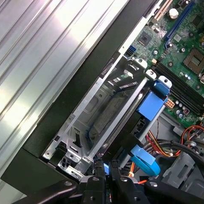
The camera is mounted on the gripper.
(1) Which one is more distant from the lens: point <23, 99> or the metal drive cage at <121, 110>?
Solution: The more distant is point <23, 99>.
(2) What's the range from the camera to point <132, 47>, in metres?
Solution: That's 0.328 metres.
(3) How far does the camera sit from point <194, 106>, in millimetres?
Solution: 349 millimetres, roughly.
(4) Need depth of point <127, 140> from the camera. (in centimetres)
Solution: It's roughly 18.5 centimetres from the lens.
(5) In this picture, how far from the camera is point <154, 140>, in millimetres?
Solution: 279 millimetres or so.
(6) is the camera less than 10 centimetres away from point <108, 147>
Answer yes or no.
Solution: No.
